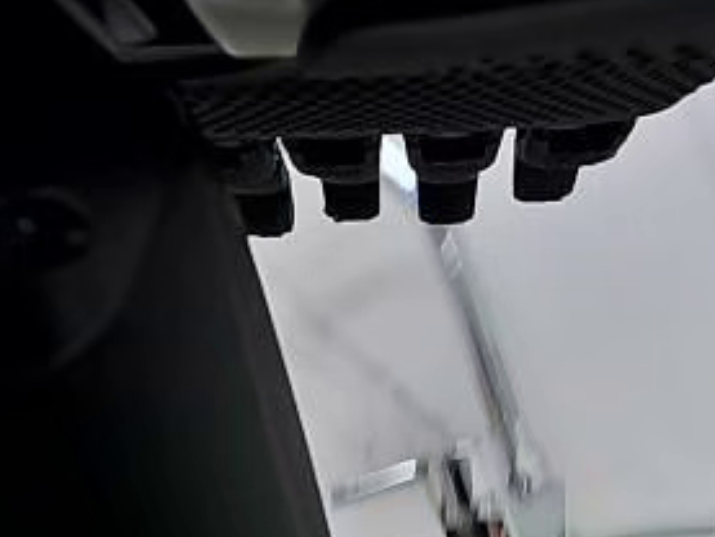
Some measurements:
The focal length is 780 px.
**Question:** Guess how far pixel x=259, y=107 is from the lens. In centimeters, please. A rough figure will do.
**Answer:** The depth is 7 centimeters.

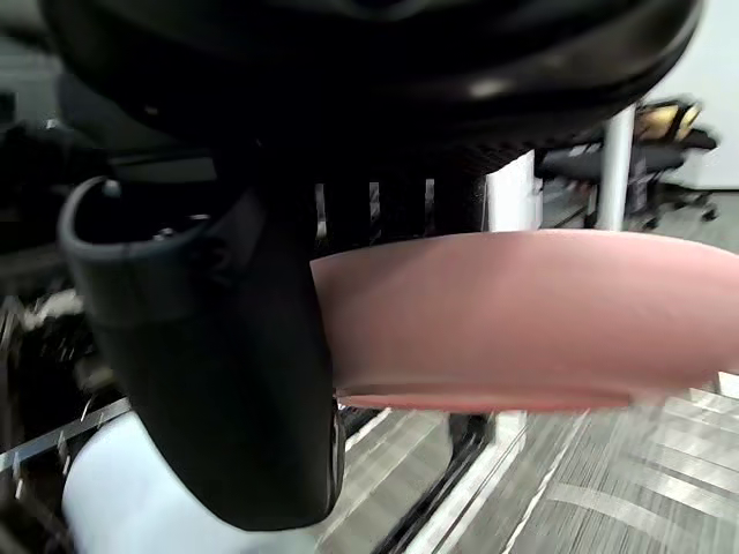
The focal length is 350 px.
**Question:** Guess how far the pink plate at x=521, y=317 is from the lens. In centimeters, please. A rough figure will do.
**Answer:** The depth is 8 centimeters.

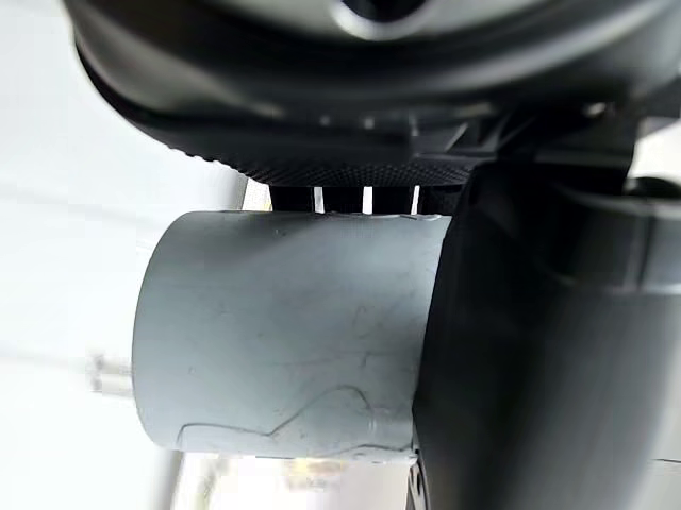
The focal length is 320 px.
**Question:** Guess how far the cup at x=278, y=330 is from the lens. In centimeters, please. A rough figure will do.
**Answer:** The depth is 7 centimeters.

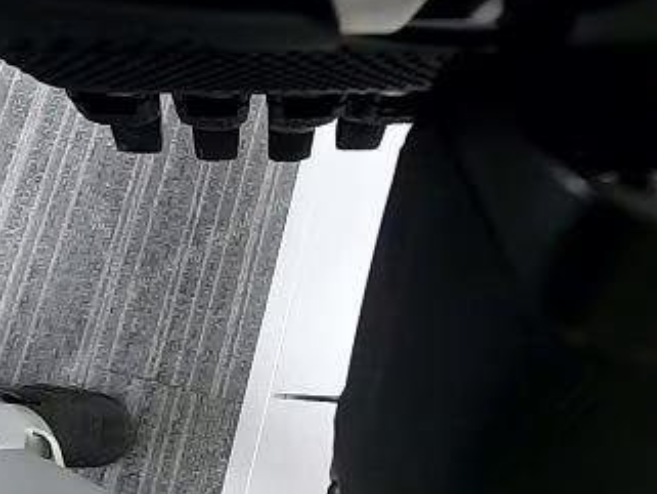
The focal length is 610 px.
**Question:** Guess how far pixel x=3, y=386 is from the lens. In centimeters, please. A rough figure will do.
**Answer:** The depth is 52 centimeters.

